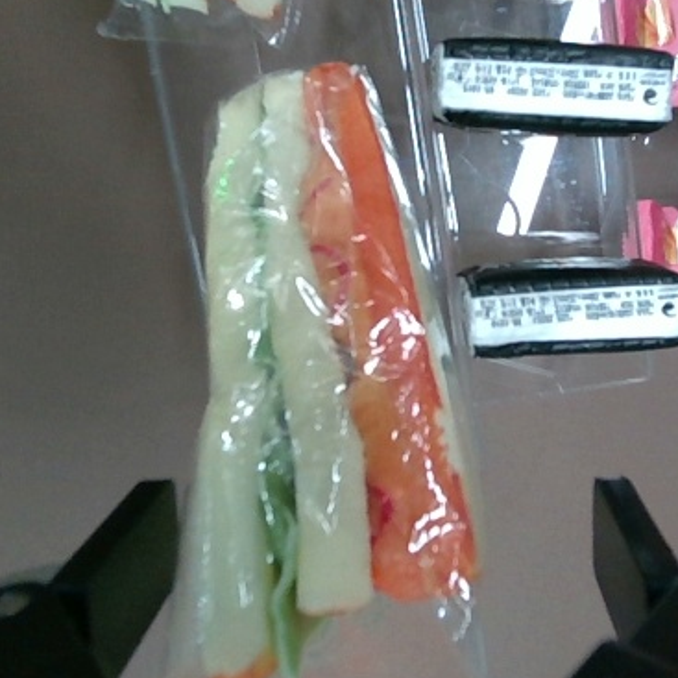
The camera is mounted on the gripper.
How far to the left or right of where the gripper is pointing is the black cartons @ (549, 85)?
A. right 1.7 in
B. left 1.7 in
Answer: A
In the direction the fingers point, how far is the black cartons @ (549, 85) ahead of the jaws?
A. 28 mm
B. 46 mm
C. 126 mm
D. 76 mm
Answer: D
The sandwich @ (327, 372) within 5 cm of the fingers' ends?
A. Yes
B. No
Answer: A
